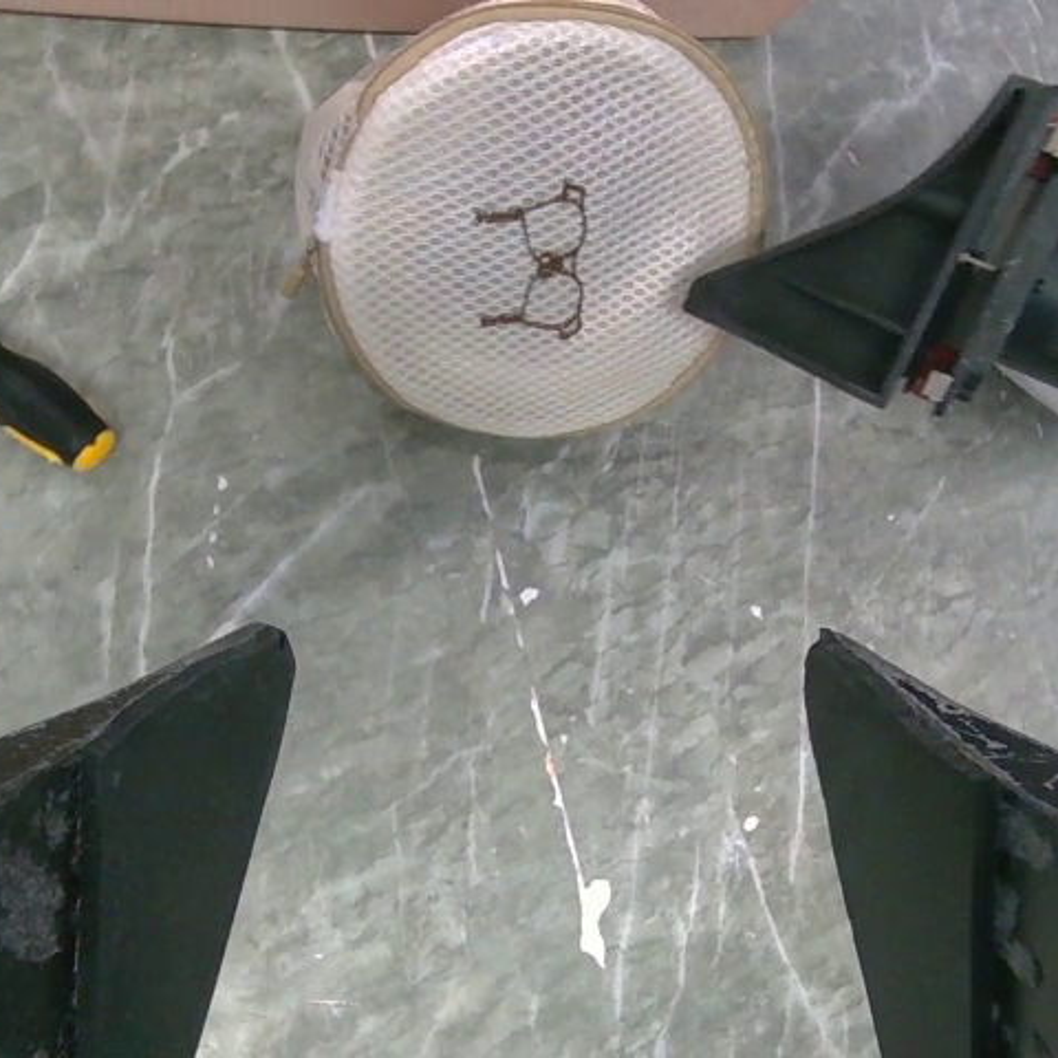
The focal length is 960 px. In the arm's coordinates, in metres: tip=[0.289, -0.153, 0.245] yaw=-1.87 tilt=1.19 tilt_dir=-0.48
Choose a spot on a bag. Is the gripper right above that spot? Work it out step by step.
Bag: pixel (532, 210)
Going straight down, the gripper lands at: (310, 729)
Gap right in the image ~ 0.042 m
Gap up in the image ~ 0.167 m
Image right, in the arm's axes = (cos(yaw), sin(yaw)) = (cos(-1.87), sin(-1.87)) = (-0.295, -0.956)
Image up, in the arm's axes = (-sin(yaw), cos(yaw)) = (0.956, -0.295)
Move = gap right * image right + gap up * image up = 0.042 * (-0.295, -0.956) + 0.167 * (0.956, -0.295) = (0.147, -0.089) m
Target = tip + move = (0.289, -0.153) + (0.147, -0.089) = (0.436, -0.242) m
Length of the move = sqrt(0.147**2 + (-0.089)**2) = 0.172 m
Lined up (within 0.02 m)? 0.172 >= 0.02, so no
